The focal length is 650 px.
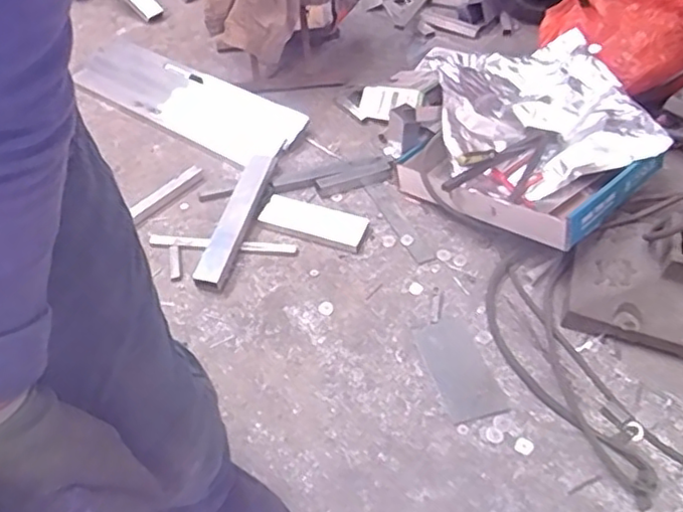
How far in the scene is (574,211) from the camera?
114.6cm

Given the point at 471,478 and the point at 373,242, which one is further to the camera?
the point at 373,242

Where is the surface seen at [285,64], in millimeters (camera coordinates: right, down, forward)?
(-146, -495, 1650)

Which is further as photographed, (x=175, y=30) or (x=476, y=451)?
(x=175, y=30)

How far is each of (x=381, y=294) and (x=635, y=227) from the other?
1.555ft

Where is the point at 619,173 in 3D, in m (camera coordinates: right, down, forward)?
(0.503, -0.152, 1.213)

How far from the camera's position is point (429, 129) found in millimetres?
1486

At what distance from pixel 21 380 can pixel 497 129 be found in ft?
3.855

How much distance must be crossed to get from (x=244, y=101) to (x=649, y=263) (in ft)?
3.040

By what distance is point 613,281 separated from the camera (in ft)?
3.771

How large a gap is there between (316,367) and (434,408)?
20.1 centimetres

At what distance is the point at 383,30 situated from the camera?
1834 mm

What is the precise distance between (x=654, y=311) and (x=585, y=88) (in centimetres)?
53.5

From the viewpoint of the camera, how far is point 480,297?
120.6cm

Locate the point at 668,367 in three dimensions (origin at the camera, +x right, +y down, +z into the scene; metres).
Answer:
(0.528, 0.178, 1.115)

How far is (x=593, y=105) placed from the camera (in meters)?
1.374

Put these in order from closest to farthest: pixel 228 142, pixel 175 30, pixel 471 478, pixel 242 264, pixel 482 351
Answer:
pixel 471 478 → pixel 482 351 → pixel 242 264 → pixel 228 142 → pixel 175 30

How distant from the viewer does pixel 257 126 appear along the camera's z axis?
4.877 ft

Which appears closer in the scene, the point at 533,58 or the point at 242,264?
the point at 242,264

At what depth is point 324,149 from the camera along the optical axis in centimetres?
148.1

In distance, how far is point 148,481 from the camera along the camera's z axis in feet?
1.448

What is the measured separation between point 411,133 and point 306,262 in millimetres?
429

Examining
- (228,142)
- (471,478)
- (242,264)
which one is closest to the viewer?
(471,478)
